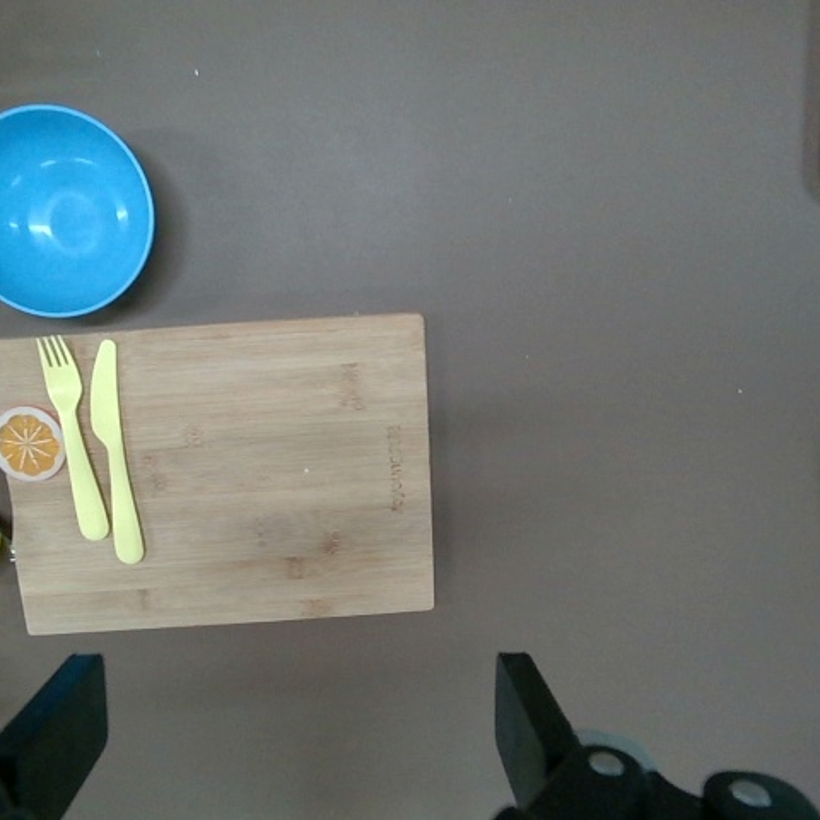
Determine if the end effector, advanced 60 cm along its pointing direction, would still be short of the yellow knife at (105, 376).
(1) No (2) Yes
1
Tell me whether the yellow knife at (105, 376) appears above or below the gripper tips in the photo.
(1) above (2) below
1
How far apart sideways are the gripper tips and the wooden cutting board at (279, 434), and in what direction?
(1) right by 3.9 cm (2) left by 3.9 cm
2
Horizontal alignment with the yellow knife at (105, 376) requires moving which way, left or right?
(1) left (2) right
1
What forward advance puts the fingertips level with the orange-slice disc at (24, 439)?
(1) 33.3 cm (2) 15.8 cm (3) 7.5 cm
1
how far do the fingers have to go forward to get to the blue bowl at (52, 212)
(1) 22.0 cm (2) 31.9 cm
2
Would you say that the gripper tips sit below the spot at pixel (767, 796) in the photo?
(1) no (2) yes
1
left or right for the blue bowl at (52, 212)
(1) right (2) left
2
